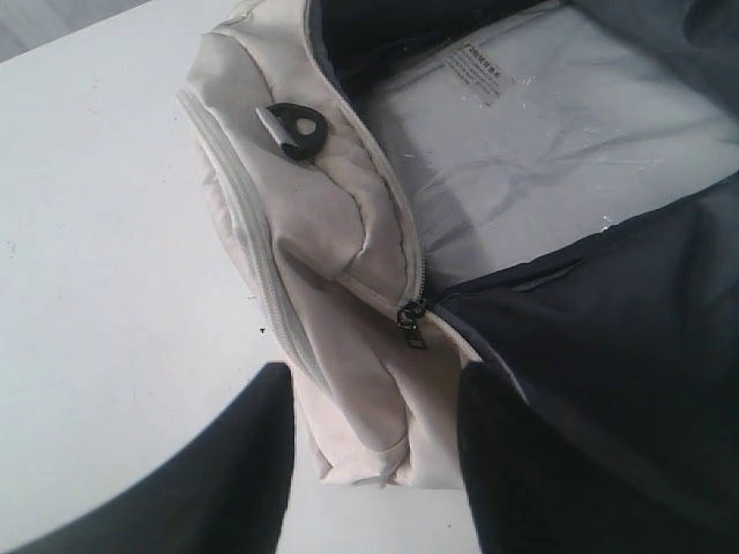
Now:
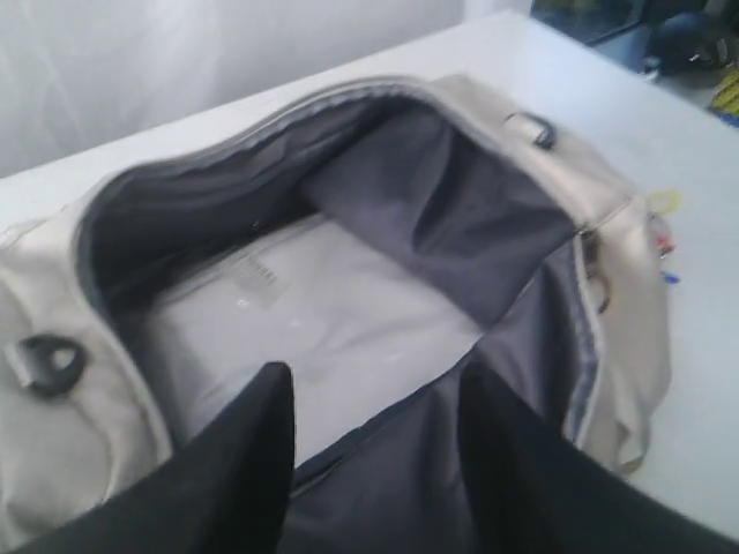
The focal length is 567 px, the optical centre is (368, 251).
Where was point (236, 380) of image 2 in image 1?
[456, 177]
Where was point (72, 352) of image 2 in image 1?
[313, 122]
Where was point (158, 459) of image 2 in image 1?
[405, 227]
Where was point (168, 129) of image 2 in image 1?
out of view
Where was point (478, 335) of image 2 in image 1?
out of view
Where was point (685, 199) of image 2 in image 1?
out of view
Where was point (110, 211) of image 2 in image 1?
out of view
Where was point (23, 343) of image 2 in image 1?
[270, 109]
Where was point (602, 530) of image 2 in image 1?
on the gripper
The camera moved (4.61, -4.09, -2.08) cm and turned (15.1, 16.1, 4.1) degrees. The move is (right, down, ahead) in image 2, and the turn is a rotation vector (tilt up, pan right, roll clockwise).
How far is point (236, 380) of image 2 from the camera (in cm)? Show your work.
Match in image 1: (456, 177)
Lens distortion: small
Without the rotation = (456, 177) rotated by (-15.1, -16.1, -4.1) degrees = (295, 328)
Shift in x = 295 - 236 = 59 px
Pixels from centre = 295 - 368 = -73 px
Depth = (focal length × move right - pixels from centre × move ahead) / shift = (567 × 4.61 - (-73) × (-2.08)) / 59 = (2613.87 - 151.84) / 59 = 2462.03 / 59 = 41.7 cm
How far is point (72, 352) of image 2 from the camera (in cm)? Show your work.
Match in image 1: (313, 122)
Lens distortion: small
Without the rotation = (313, 122) rotated by (-15.1, -16.1, -4.1) degrees = (141, 281)
Shift in y = 281 - 352 = -71 px
Pixels from centre = 281 - 251 = 30 px
Depth = (focal length × move down - pixels from centre × move ahead) / shift = (567 × (-4.09) - 30 × (-2.08)) / (-71) = (-2319.03 - (-62.4)) / (-71) = -2256.63 / (-71) = 31.8 cm
